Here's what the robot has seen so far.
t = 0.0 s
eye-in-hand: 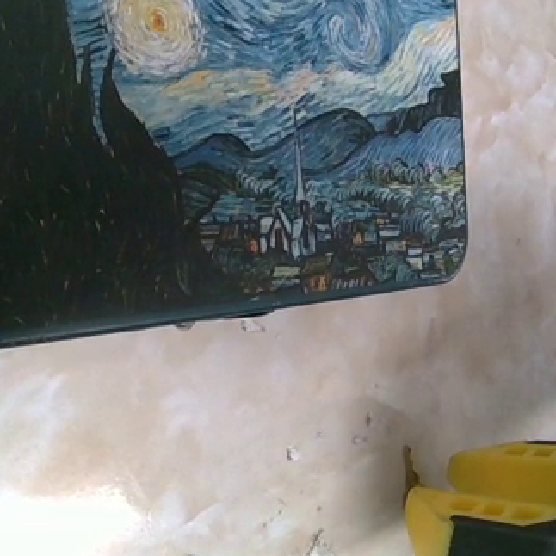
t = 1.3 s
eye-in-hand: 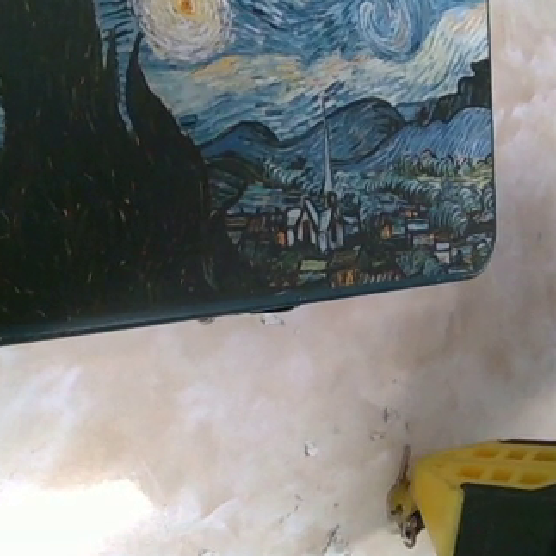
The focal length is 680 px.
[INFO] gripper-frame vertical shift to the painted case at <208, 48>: Up: 4.1cm
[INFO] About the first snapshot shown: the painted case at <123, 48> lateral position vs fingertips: Left: 2.2cm
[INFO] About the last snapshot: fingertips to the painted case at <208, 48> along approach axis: 6.6cm
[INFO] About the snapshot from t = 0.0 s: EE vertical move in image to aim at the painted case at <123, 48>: Up
